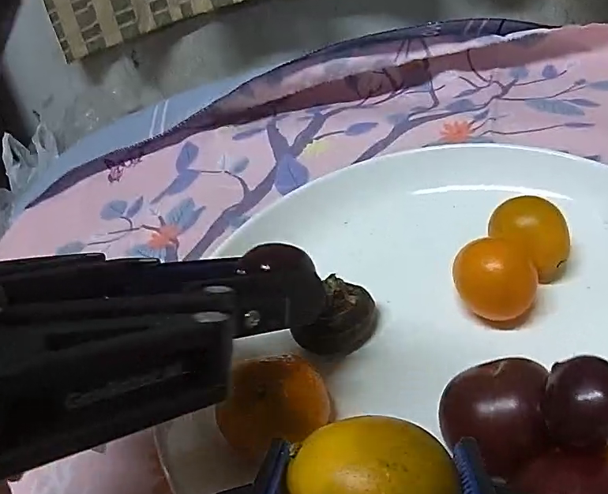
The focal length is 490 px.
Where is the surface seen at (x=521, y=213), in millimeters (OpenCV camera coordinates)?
(97, -18, 204)

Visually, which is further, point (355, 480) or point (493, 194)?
point (493, 194)

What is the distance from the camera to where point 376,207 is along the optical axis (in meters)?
0.281

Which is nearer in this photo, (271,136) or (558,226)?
(558,226)

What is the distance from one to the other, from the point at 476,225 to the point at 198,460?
183 mm

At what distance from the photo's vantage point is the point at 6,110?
1.353 metres

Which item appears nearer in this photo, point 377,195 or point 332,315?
point 332,315

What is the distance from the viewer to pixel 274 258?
170 mm

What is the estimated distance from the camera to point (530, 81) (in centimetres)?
40.6

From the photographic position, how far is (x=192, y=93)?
0.495 m

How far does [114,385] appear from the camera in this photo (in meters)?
0.078

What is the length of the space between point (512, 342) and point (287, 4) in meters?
0.987

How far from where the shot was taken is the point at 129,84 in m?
1.234

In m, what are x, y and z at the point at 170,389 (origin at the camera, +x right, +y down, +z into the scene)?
(-0.026, 0.026, 0.086)

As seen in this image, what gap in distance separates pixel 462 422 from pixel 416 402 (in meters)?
0.046

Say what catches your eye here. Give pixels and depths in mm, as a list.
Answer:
- yellow-orange fruit (372,490): 91 mm

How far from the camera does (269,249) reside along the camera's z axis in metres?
0.175

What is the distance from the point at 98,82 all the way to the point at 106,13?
31.2 cm
